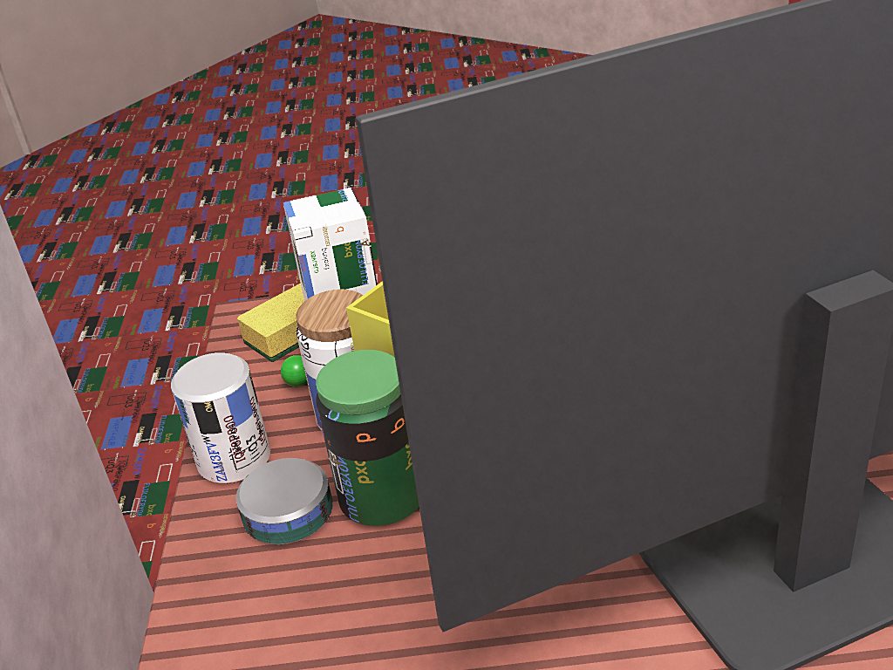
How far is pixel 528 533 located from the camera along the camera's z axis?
27.70 inches

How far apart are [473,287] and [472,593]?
0.244 meters

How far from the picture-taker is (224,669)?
0.830 meters

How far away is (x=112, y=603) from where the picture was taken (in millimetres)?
1409

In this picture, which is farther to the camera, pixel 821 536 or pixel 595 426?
pixel 821 536

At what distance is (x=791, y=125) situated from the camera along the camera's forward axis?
0.609m

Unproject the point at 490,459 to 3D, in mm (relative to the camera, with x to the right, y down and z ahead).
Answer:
(28, 78, 654)

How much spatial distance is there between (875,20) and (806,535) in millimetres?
386

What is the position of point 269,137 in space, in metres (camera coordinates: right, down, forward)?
(-0.628, -0.699, 3.665)

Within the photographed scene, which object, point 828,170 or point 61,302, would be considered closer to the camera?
point 828,170

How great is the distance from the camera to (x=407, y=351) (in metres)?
0.584

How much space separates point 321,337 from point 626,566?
34.6cm

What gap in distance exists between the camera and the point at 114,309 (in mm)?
2826

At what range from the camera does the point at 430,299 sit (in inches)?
22.53

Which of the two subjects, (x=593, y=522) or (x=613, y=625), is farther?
(x=613, y=625)

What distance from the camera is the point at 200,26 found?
4.228 meters

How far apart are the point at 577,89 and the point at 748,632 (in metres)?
0.468
